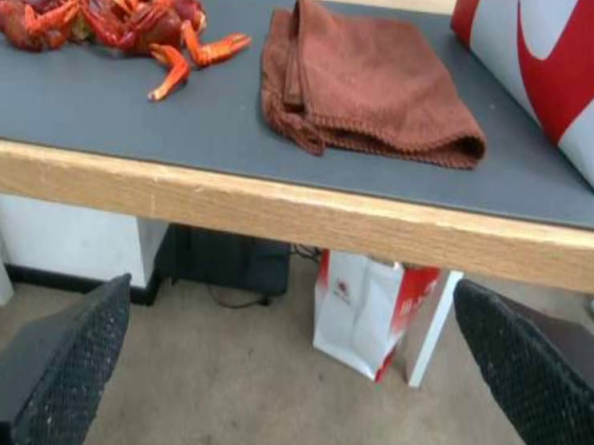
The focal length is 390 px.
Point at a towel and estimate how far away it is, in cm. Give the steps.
Position in the image: (360, 85)
Opposite edges: (261, 72), (456, 90)
Size in pixels = sqrt((456 - 261)^2 + (90 - 72)^2) = 196 px
Real size: about 14.4 cm
Distance = focal length * real size / size in pixels = 390 * 14.4 / 196 = 28.7 cm
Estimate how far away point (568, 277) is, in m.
0.202
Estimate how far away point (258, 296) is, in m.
1.203
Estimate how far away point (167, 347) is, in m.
1.081
